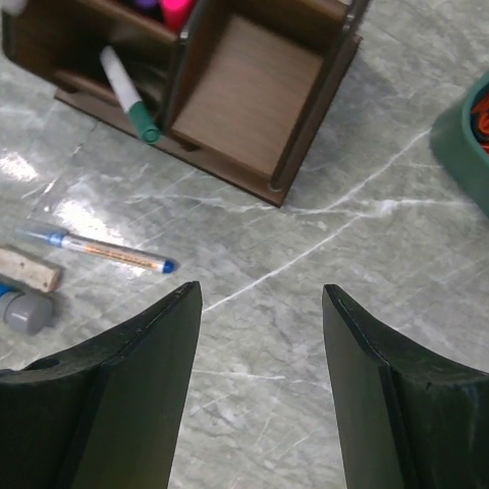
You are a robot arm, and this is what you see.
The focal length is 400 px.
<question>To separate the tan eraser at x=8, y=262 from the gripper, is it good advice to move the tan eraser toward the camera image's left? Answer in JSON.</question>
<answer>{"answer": "yes"}</answer>
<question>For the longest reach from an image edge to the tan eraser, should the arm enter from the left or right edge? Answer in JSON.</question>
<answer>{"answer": "right"}</answer>
